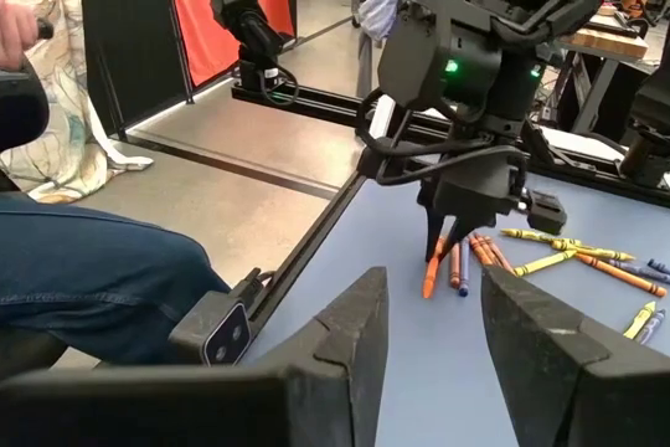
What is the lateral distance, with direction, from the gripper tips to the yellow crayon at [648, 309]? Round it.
23 cm to the right, more or less.
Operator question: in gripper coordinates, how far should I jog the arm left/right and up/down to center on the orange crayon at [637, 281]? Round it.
Shift 24 cm to the right and 15 cm down.
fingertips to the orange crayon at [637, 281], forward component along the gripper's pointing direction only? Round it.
Still 27 cm.
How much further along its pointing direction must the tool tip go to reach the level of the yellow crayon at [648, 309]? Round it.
Around 23 cm to go.
